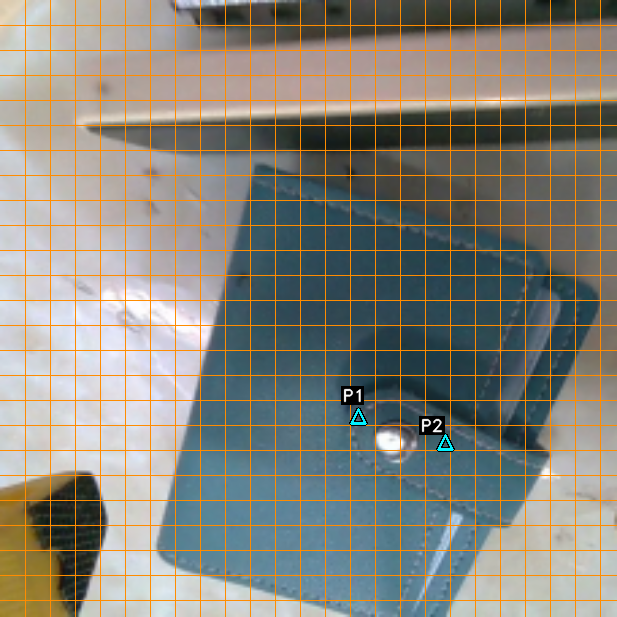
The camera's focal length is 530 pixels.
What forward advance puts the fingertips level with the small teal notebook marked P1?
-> 18 mm
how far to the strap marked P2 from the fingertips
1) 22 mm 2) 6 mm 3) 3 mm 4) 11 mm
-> 1
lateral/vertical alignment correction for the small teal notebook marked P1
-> left 1 mm, up 3 mm
